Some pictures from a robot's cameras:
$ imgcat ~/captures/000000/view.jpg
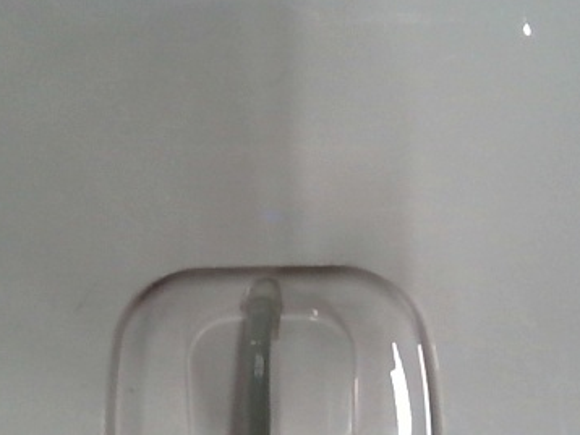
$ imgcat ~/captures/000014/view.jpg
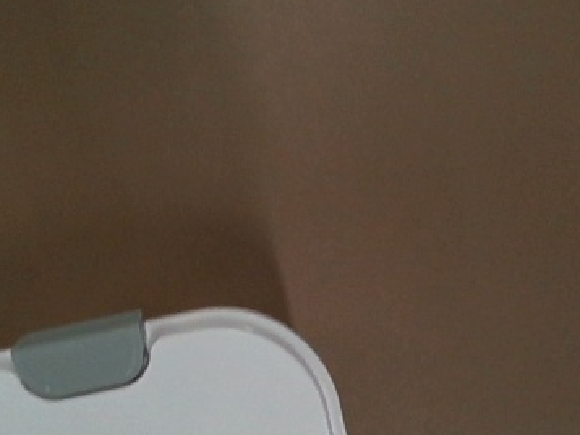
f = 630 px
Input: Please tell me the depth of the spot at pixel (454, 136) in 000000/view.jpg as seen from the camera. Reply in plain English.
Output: Depth: 0.217 metres.
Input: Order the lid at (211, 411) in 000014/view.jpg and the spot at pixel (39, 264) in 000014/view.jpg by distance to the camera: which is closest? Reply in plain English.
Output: The lid at (211, 411) in 000014/view.jpg is closest.
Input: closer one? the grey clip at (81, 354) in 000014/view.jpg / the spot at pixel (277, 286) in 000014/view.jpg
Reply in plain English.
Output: The grey clip at (81, 354) in 000014/view.jpg is nearer.
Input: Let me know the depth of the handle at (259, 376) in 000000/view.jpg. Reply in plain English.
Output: Its depth is about 0.171 metres.
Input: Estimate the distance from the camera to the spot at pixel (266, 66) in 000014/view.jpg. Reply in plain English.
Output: The spot at pixel (266, 66) in 000014/view.jpg sits about 0.465 metres away.
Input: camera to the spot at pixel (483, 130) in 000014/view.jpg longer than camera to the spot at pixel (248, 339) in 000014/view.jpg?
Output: Yes
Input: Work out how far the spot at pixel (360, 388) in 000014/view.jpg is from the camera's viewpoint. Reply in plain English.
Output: About 0.454 metres from the camera.
